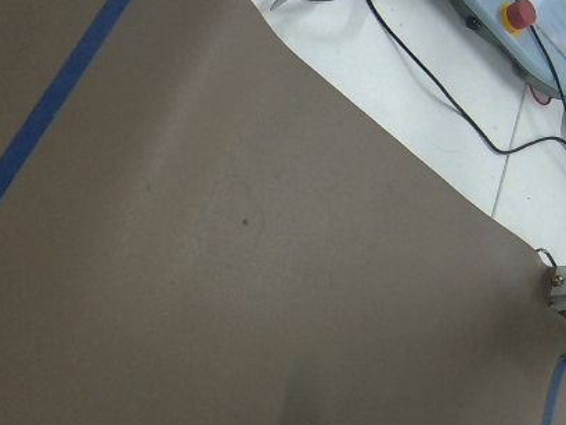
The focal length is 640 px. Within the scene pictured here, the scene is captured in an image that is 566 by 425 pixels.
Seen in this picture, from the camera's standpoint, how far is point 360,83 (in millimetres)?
581

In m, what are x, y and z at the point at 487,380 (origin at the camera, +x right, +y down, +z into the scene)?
(0.137, 0.113, 0.442)

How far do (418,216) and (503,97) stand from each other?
1.062 ft

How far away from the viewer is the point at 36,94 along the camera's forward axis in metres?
0.301

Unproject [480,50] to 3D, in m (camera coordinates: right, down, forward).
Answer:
(0.206, -0.169, 0.694)

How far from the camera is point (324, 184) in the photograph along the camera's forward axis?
39.4 centimetres

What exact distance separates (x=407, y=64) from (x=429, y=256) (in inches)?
9.98

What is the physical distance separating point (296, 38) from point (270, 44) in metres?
0.164

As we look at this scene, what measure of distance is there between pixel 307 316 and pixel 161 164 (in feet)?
0.393

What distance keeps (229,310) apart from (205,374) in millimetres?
36

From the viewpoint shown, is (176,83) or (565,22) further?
(565,22)

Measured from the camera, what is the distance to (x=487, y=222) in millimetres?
475

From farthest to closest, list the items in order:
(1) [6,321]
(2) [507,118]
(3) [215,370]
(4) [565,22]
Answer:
(4) [565,22], (2) [507,118], (3) [215,370], (1) [6,321]

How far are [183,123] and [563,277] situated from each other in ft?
1.014

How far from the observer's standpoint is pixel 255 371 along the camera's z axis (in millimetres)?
340

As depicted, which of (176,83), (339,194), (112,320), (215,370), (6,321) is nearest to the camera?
(6,321)

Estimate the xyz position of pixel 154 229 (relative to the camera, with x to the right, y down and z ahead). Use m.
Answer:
(-0.065, 0.008, 0.322)

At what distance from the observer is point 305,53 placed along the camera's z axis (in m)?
0.550

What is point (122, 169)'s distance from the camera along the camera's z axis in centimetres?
31.9

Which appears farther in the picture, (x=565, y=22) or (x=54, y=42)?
(x=565, y=22)

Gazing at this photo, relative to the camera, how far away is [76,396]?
283mm

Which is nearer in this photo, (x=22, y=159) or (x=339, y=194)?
(x=22, y=159)

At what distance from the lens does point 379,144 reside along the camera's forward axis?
0.429m
